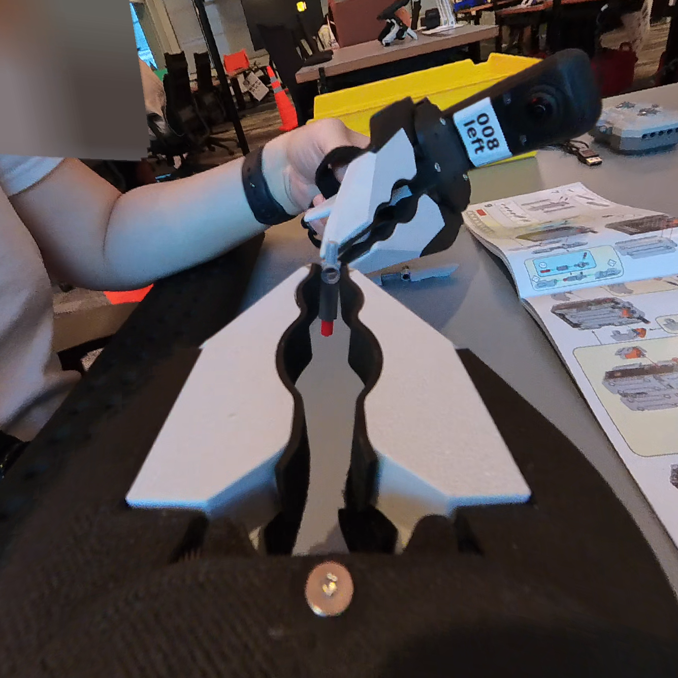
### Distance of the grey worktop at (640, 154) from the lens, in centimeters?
42.9 centimeters

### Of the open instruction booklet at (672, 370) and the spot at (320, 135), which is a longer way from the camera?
the spot at (320, 135)

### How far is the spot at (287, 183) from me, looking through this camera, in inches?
11.8 inches

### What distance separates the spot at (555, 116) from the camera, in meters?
0.218 meters

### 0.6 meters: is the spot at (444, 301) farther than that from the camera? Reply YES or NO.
NO

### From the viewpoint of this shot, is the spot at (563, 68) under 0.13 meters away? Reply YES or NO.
NO

